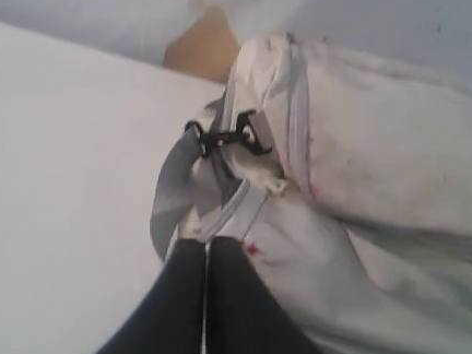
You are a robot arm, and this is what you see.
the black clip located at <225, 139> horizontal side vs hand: Right.
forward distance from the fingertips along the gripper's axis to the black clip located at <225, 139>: 41.9 centimeters.
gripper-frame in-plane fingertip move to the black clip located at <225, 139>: 2.2 centimeters right / 13.6 centimeters down.
